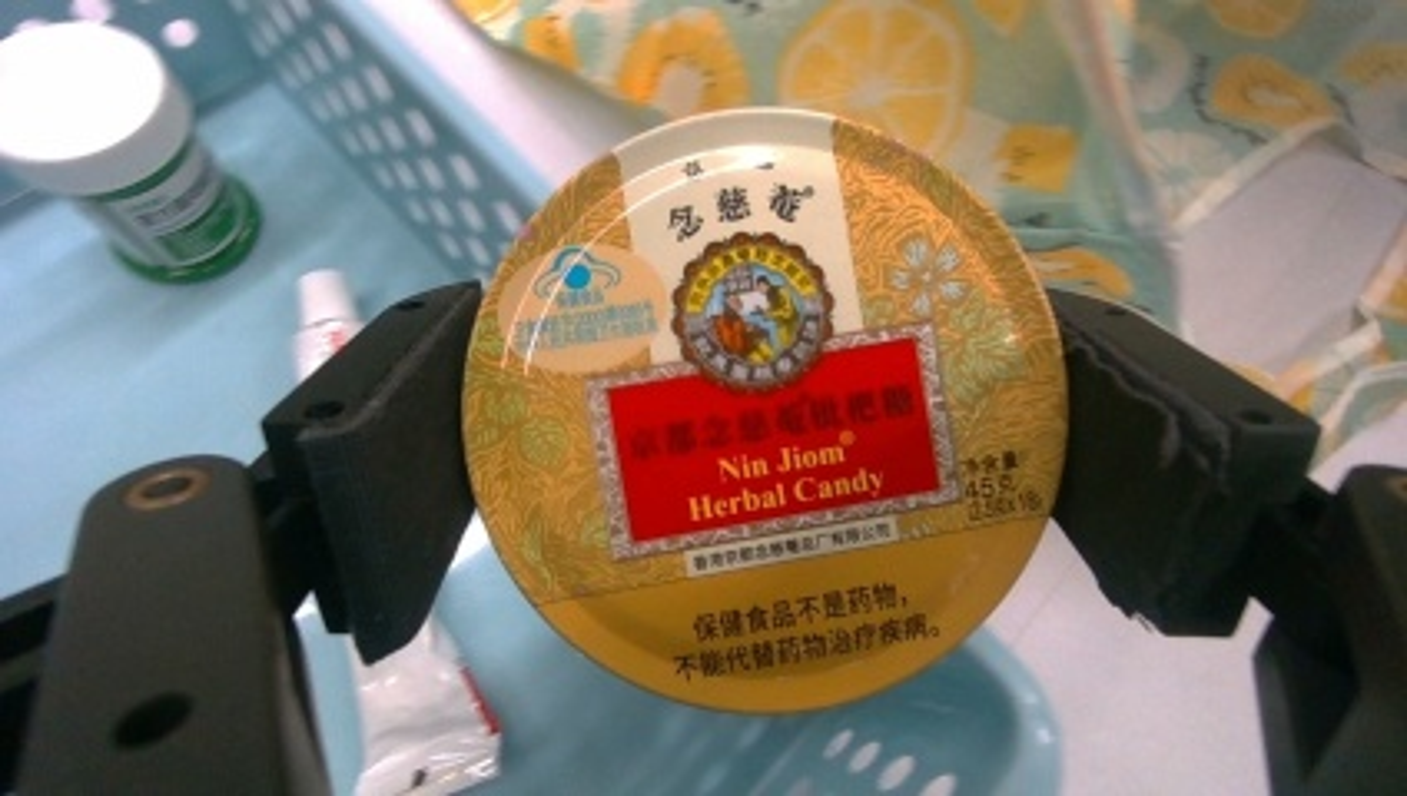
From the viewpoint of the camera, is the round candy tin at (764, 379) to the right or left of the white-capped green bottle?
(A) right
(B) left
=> (A) right
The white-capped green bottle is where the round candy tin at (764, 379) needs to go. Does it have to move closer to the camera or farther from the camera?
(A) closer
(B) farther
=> (B) farther
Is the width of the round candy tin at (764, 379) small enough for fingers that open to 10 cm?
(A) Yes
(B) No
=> (A) Yes
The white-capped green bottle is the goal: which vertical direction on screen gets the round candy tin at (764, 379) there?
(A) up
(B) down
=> (A) up
